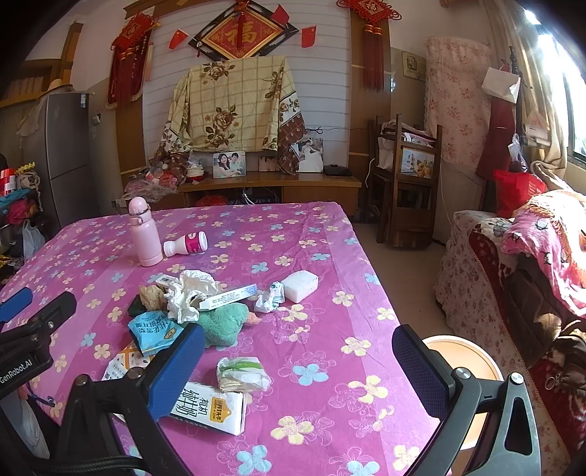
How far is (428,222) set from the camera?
136.1 centimetres

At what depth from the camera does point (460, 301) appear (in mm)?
746

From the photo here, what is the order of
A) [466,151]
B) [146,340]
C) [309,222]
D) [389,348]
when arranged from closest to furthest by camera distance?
[146,340], [389,348], [309,222], [466,151]

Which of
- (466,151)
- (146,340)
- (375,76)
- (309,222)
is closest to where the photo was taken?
(146,340)

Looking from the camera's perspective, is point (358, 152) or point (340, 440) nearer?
point (340, 440)

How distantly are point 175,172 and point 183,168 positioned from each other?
0.230 feet

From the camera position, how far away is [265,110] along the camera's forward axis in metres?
1.338

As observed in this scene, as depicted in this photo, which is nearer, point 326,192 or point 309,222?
point 309,222

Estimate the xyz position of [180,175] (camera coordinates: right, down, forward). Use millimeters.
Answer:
(-842, -604, 1400)

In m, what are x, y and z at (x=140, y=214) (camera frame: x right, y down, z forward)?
(-0.352, -0.098, 0.411)

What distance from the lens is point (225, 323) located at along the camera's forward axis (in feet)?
0.910

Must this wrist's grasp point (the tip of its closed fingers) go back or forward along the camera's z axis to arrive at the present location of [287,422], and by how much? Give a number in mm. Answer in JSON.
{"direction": "forward", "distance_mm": 75}

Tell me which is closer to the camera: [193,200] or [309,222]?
[309,222]

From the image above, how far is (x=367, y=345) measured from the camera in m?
0.301

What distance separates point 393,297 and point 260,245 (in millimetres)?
784

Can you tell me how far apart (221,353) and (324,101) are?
178.7cm

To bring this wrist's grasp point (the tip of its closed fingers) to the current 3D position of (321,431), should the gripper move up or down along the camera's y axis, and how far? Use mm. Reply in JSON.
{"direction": "down", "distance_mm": 154}

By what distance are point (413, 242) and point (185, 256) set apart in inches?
56.06

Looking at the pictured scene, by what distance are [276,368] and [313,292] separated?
169 millimetres

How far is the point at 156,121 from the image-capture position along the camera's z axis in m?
1.353

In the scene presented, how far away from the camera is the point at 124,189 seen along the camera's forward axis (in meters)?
1.602

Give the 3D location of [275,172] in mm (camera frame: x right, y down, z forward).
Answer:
(-166, -663, 1641)

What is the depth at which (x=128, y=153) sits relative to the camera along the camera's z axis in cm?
143.8

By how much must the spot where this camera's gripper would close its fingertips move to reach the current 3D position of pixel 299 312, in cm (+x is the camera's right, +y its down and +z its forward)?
(0.3, 5.2, 23.2)

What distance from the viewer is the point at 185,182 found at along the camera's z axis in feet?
4.711

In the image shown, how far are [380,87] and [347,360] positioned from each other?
6.320 feet

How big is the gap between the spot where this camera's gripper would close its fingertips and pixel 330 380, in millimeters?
176
